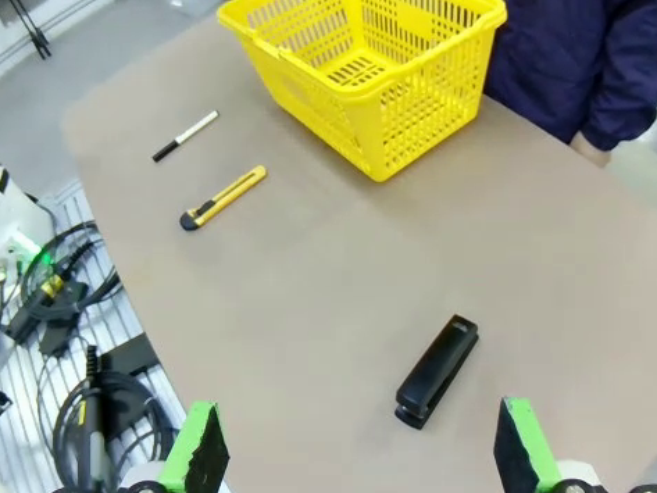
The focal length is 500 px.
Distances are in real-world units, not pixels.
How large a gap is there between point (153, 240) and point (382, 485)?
465mm

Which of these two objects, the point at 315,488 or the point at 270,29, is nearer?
the point at 315,488

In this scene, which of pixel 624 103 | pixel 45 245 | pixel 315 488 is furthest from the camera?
pixel 45 245

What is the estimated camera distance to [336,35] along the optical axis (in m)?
0.808

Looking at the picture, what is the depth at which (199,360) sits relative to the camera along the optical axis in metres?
0.575

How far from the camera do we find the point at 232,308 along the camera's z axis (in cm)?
60.6

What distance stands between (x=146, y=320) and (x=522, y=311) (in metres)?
0.464

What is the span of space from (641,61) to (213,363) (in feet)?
2.323

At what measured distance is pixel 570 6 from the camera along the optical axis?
1.966 ft

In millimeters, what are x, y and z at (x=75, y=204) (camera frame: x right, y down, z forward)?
(-562, -93, 1022)

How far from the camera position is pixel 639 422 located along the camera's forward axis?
0.418 meters

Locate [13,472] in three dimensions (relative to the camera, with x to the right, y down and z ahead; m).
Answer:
(-0.549, 0.385, 0.687)

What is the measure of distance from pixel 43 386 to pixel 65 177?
191.4cm

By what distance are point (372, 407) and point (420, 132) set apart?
1.121ft

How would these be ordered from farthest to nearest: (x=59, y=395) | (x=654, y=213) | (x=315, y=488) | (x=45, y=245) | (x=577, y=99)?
(x=45, y=245), (x=59, y=395), (x=577, y=99), (x=654, y=213), (x=315, y=488)

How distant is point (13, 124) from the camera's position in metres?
2.946

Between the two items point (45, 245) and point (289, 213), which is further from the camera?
point (45, 245)

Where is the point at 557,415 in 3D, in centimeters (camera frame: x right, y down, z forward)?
(22.7, 16.9, 44.6)

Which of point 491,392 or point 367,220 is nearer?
point 491,392

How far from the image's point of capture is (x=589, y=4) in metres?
0.585

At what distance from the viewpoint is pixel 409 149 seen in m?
0.636

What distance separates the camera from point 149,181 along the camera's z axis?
785mm

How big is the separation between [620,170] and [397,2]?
4.615 feet
